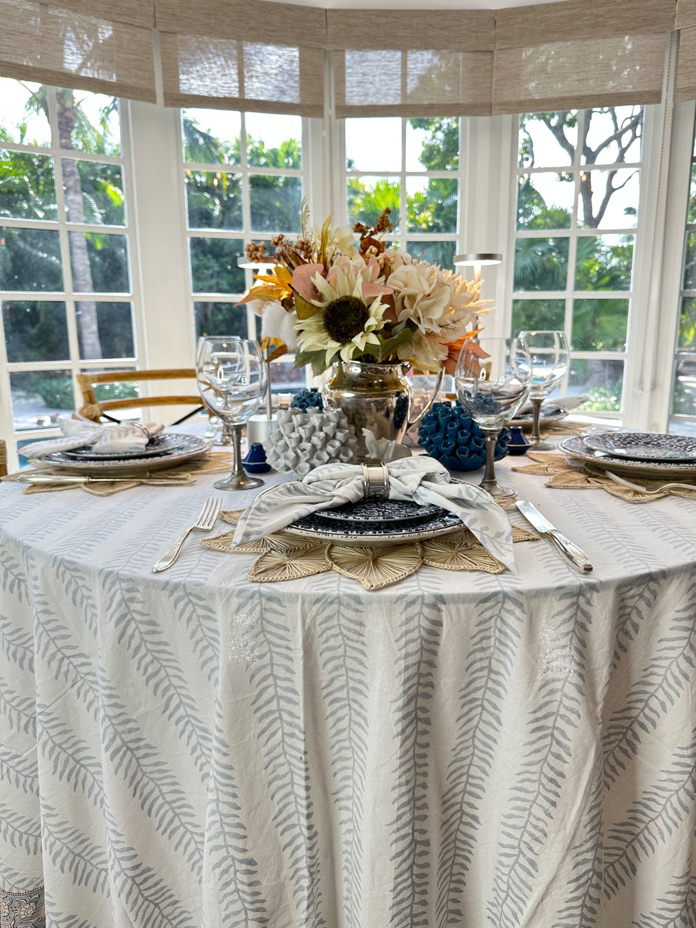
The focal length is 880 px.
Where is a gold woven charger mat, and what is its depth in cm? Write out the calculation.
Position in the image: (356, 557)
Edge pixels: (200, 543), (537, 540)
Apparent span = √((537 − 200)² + (543 − 540)²) = 337 px
Real span ≈ 37.8 cm
Distance = focal length × real span ÷ apparent span = 880 × 37.8 ÷ 337 = 98.7 cm
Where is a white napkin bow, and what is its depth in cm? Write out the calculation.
Position in the image: (403, 485)
Edge pixels: (258, 497), (506, 516)
Apparent span = √((506 − 258)² + (516 − 497)²) = 249 px
Real span ≈ 28.8 cm
Distance = focal length × real span ÷ apparent span = 880 × 28.8 ÷ 249 = 101.8 cm
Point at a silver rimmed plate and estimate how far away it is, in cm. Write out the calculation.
Position in the image: (374, 530)
Edge pixels: (283, 530), (461, 526)
Apparent span = √((461 − 283)² + (530 − 526)²) = 178 px
Real span ≈ 20.2 cm
Distance = focal length × real span ÷ apparent span = 880 × 20.2 ÷ 178 = 99.9 cm
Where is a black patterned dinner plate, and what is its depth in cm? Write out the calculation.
Position in the image: (379, 512)
Edge pixels: (316, 513), (444, 510)
Apparent span = √((444 − 316)² + (513 − 510)²) = 128 px
Real span ≈ 15.1 cm
Distance = focal length × real span ÷ apparent span = 880 × 15.1 ÷ 128 = 103.8 cm
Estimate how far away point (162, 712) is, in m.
0.99
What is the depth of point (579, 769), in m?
0.93
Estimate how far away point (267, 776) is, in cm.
96.7
